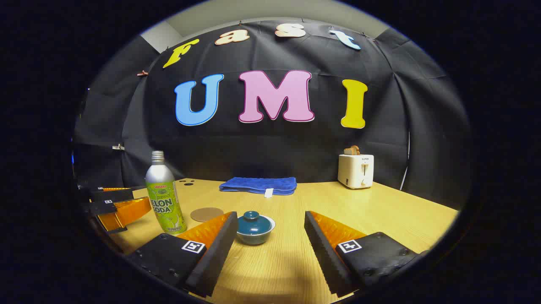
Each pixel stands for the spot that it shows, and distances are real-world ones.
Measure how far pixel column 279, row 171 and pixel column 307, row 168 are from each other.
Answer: 152mm
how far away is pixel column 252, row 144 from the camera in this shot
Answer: 693mm
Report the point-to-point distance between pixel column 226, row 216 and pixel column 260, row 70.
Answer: 758mm
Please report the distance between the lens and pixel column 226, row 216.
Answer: 129mm
